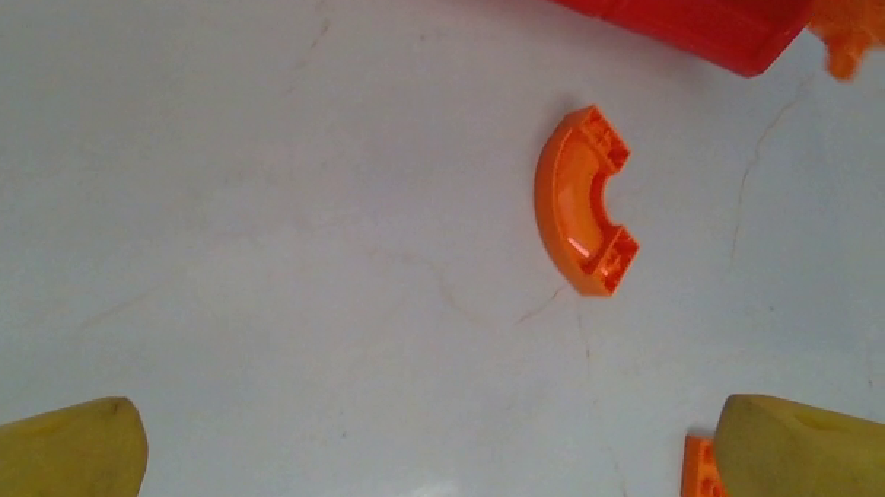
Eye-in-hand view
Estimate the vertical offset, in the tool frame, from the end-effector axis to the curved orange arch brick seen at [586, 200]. For the arm to point straight at the curved orange arch brick seen at [586, 200], its up/down shift in gripper coordinates is 38mm down.
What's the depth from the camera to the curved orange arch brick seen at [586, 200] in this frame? From where the picture was taken, the curved orange arch brick seen at [586, 200] is about 266mm away.
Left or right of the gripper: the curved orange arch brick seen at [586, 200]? Relative to the gripper, the curved orange arch brick seen at [586, 200] is on the right.
